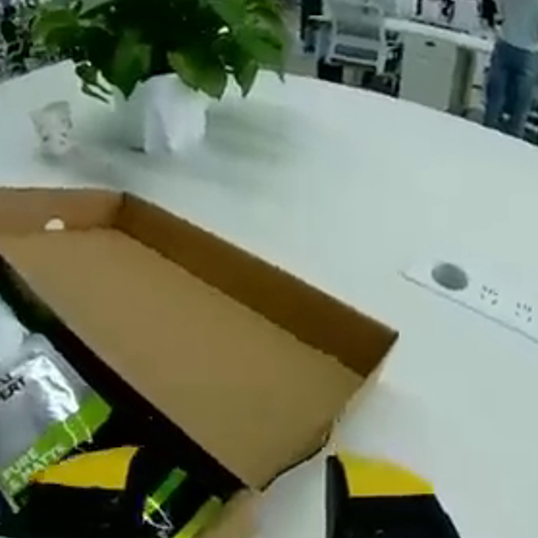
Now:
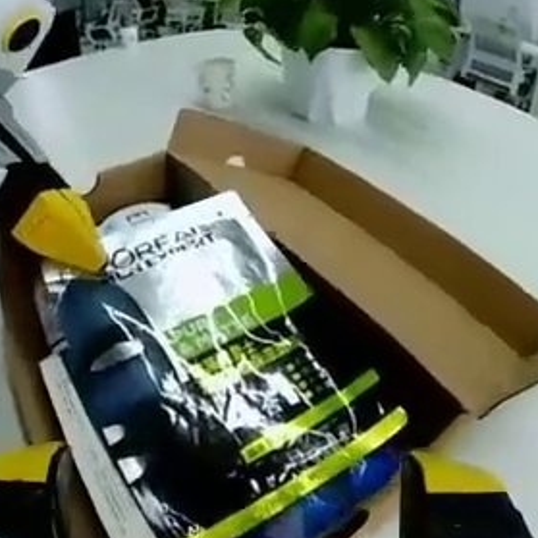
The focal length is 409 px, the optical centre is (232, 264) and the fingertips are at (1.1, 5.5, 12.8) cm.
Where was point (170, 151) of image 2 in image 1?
out of view
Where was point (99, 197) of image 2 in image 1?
out of view
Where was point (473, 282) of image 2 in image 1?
[301, 309]
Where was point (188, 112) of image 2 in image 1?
out of view
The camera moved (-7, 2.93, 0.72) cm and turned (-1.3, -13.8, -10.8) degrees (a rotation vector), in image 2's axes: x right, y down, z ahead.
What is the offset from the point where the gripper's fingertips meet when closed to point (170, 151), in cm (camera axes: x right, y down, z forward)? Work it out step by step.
Match in image 1: out of view, so can't triangulate
Estimated depth ~ 32.6 cm
Right of the camera ~ -5.2 cm
Down from the camera ~ -9.4 cm
Offset = (right, down, depth) - fingertips = (-5.2, -9.4, 32.6) - (1.1, 5.5, 12.8) = (-6.3, -14.9, 19.8) cm
Is that point where the fingertips would close? no
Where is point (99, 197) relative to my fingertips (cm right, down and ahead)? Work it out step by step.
Match in image 1: out of view, so can't triangulate
Estimated depth ~ 31.0 cm
Right of the camera ~ -10.6 cm
Down from the camera ~ -5.3 cm
Offset = (right, down, depth) - fingertips = (-10.6, -5.3, 31.0) - (1.1, 5.5, 12.8) = (-11.7, -10.8, 18.2) cm
Is that point where the fingertips would close? no
